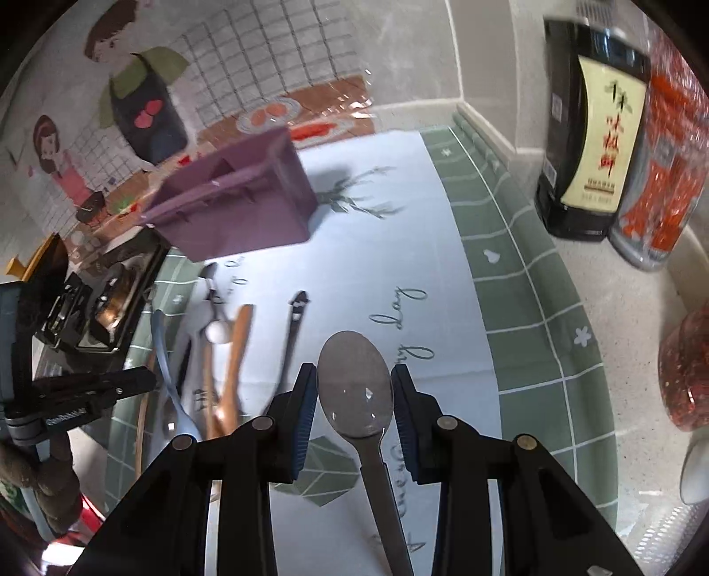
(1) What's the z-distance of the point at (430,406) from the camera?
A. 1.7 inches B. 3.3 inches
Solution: B
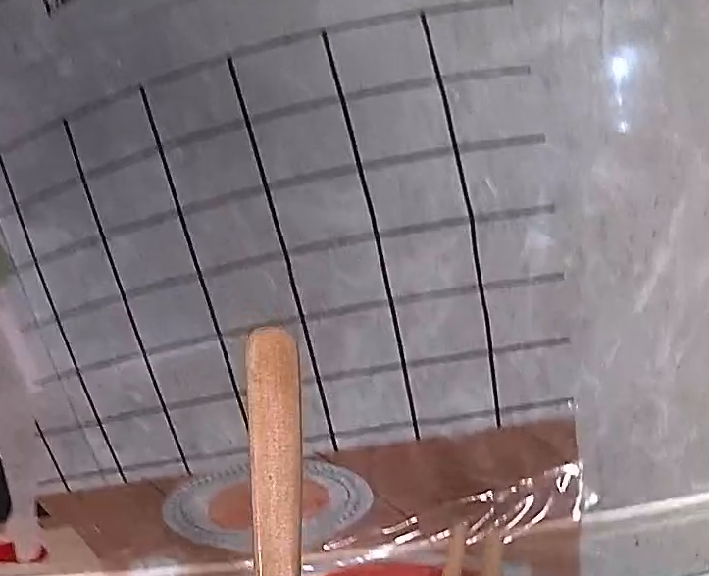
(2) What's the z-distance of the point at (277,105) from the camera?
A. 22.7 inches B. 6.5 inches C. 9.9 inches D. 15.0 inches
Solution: C
